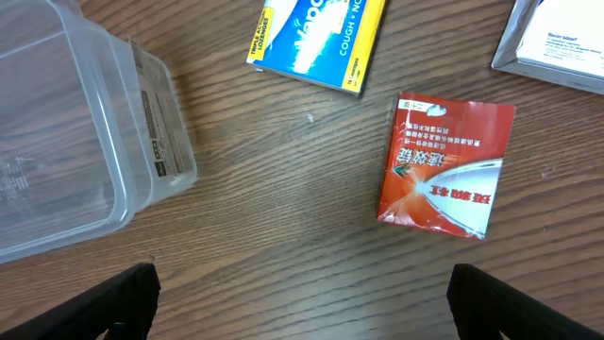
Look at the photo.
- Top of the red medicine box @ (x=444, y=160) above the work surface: 1.3 inches
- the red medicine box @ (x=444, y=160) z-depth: 7.6 inches
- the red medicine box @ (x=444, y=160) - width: 2.7 inches
